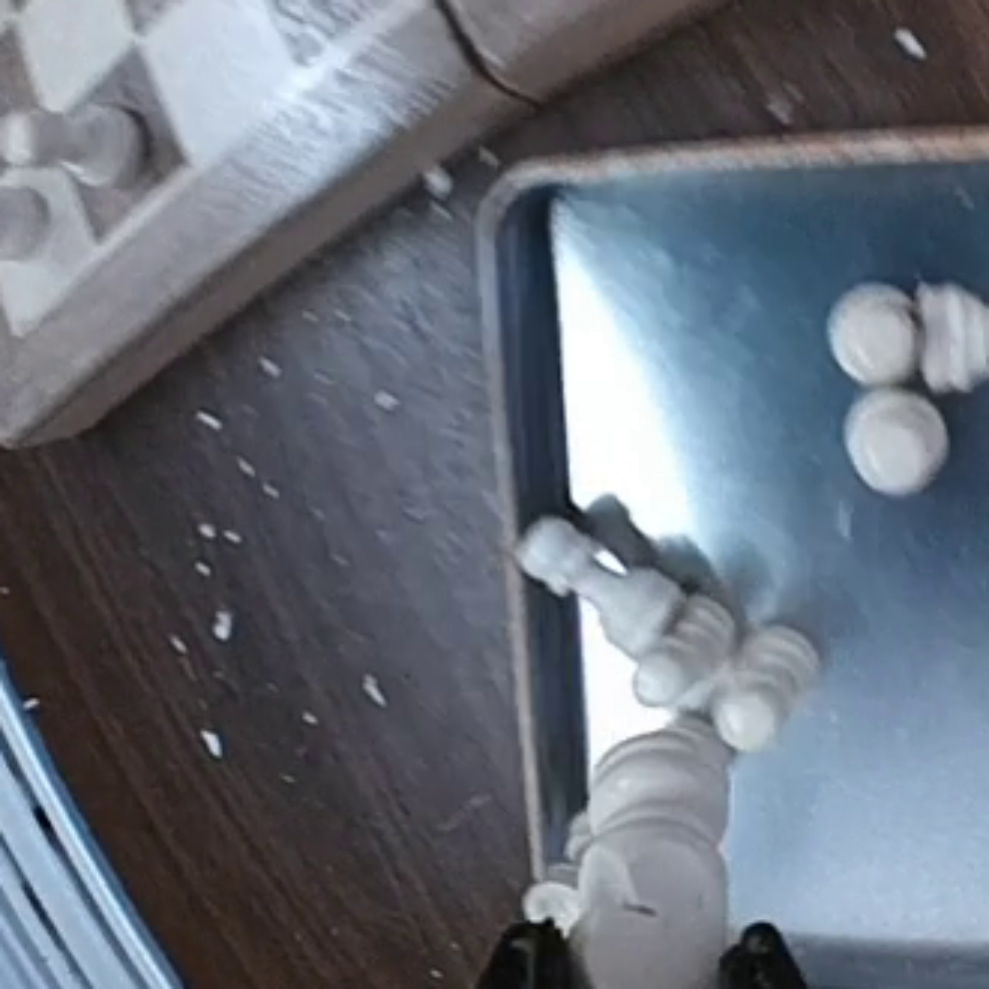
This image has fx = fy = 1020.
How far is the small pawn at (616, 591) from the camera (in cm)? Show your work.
Actual size ~ 2.9 cm
Edges: (537, 525), (663, 630)
Size in the image = sqrt((663 - 537)**2 + (630 - 525)**2) = 164 px
Depth = focal length * actual size / size in the image = 1020 * 2.9 / 164 = 18.0 cm
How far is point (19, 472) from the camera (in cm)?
23.2
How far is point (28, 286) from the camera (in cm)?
19.2
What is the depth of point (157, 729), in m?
0.23
